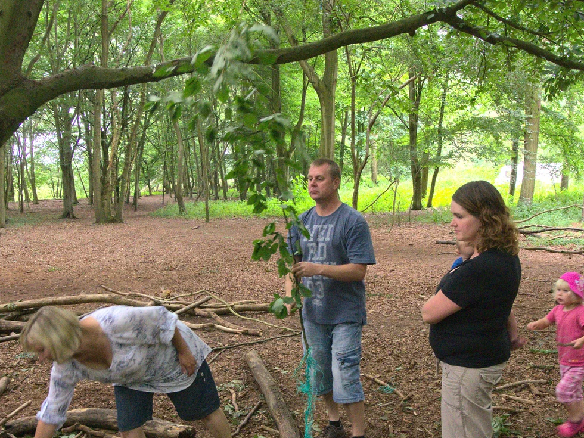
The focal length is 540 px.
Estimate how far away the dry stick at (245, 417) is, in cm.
428.5
